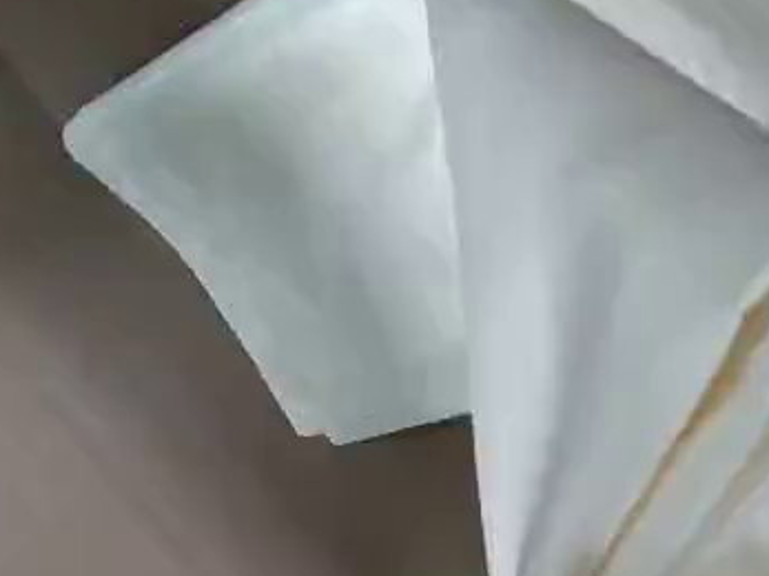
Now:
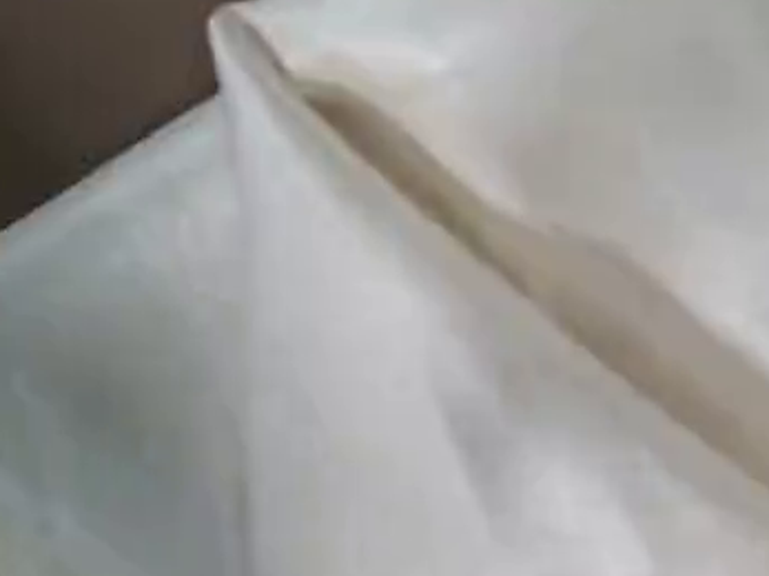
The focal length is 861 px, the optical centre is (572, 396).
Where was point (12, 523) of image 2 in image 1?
[188, 219]
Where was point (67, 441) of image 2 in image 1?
[221, 165]
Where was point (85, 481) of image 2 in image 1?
[231, 190]
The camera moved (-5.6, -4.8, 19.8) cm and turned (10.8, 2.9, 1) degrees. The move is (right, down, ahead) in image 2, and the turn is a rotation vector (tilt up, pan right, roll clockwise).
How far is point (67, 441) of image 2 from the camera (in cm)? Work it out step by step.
In image 1: (221, 165)
Lens distortion: small
Without the rotation = (221, 165) rotated by (-10.8, -2.9, -1) degrees = (178, 336)
Shift in x = 178 − 67 = 111 px
Pixels from centre = 178 − 572 = -394 px
Depth = (focal length × move right − pixels from centre × move ahead) ÷ shift = (861 × (-5.6) − (-394) × 19.8) ÷ 111 = (-4821.6 − (-7801.2)) ÷ 111 = 2979.6 ÷ 111 = 26.8 cm
